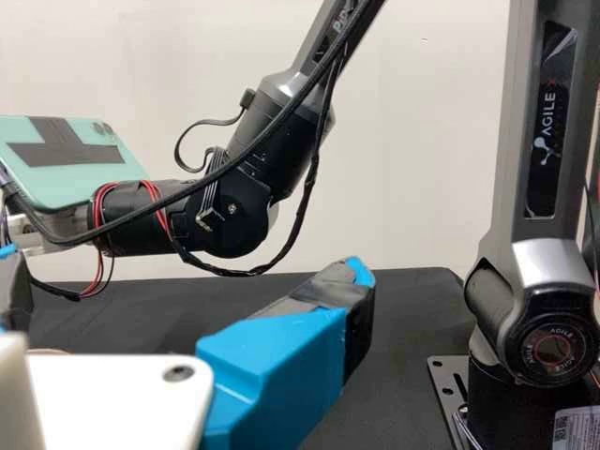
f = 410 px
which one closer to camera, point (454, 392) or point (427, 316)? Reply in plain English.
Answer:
It's point (454, 392).
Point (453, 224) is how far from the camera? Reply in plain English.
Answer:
Close to 698 millimeters.
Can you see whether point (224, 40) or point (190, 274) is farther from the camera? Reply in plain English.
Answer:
That's point (190, 274).
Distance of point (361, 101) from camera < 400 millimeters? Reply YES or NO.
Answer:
NO
